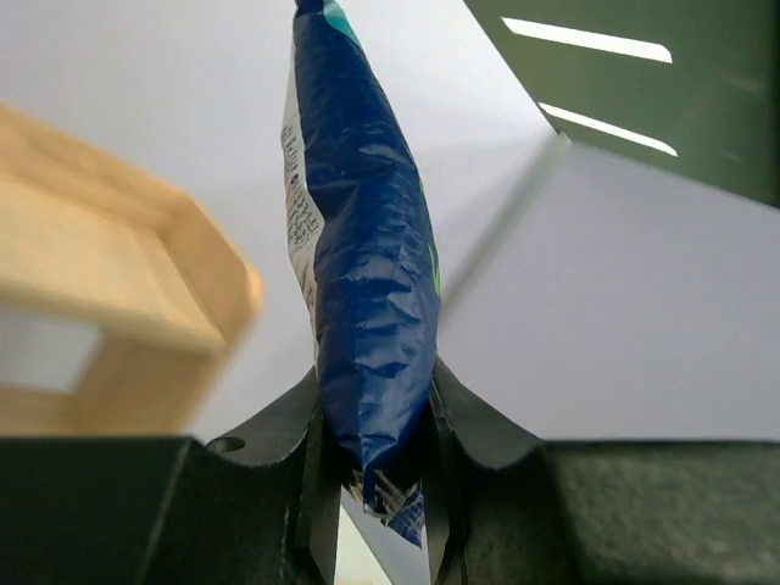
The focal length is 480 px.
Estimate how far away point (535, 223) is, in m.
1.00
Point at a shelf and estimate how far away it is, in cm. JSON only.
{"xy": [116, 287], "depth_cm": 32.8}
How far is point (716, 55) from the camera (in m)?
0.66
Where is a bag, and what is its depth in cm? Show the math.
Position in the image: (360, 233)
Edge pixels: (300, 283), (437, 257)
Apparent size = sqrt((437 - 300)^2 + (283 - 257)^2) = 139 px
Real size: about 3.1 cm
Distance from the camera = focal length * real size / apparent size = 480 * 3.1 / 139 = 10.7 cm
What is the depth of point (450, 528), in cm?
6.0
